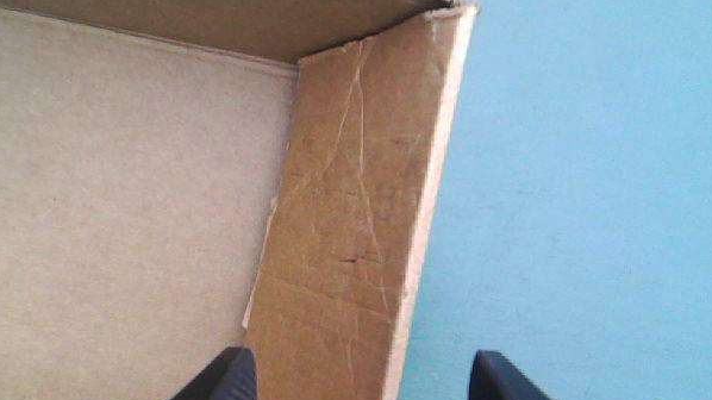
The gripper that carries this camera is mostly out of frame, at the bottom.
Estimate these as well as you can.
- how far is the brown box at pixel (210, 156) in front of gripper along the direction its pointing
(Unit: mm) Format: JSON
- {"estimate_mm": 153}
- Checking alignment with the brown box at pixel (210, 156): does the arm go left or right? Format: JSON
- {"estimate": "left"}
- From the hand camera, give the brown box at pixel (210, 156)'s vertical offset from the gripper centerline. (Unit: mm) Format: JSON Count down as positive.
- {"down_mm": -14}
